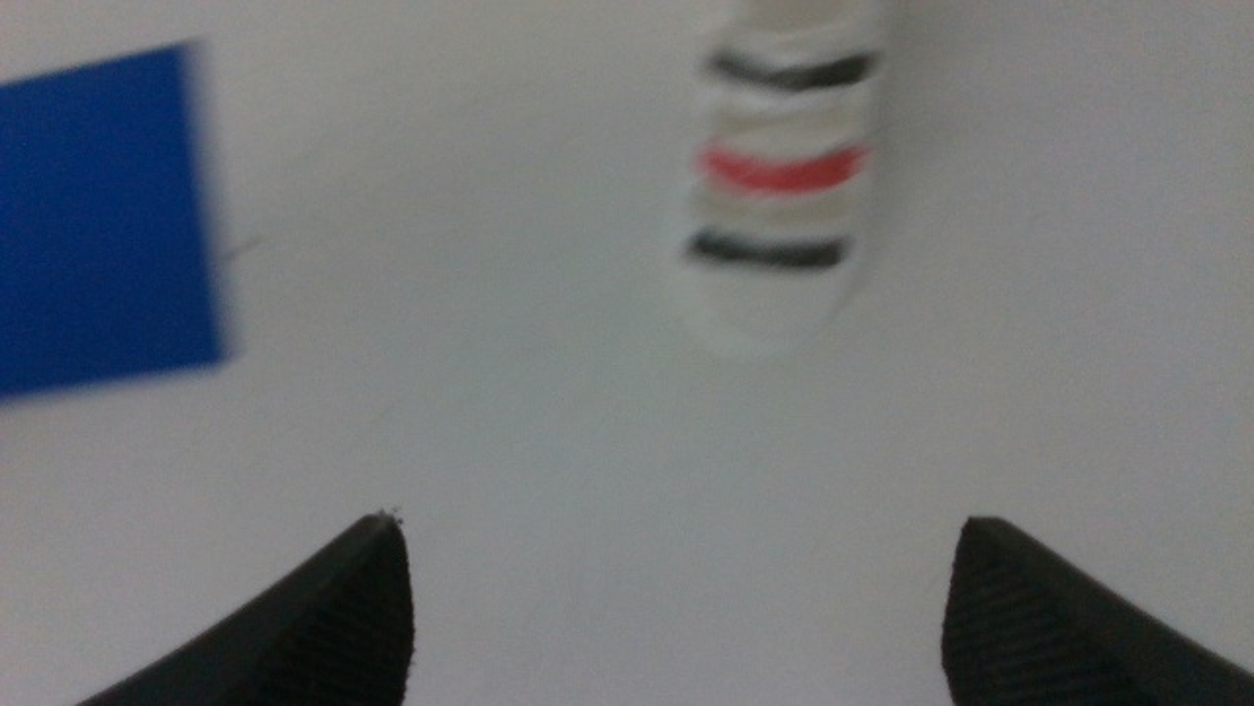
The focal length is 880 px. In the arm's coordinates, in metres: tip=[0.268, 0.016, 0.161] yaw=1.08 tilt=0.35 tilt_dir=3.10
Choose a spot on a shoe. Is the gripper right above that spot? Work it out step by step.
Shoe: pixel (778, 187)
Spot straight below the gripper: (722, 446)
Error right in the picture ~ 0.015 m
Error up in the picture ~ 0.070 m
Picture right, in the arm's axes = (cos(yaw), sin(yaw)) = (cos(1.08), sin(1.08)) = (0.471, 0.882)
Picture up, in the arm's axes = (-sin(yaw), cos(yaw)) = (-0.882, 0.471)
Move = error right * picture right + error up * picture up = 0.015 * (0.471, 0.882) + 0.070 * (-0.882, 0.471) = (-0.055, 0.046) m
Target = tip + move = (0.268, 0.016) + (-0.055, 0.046) = (0.213, 0.062) m
Distance to move = sqrt((-0.055)**2 + 0.046**2) = 0.072 m
Lined up (within 0.02 m)? 0.072 >= 0.02, so no
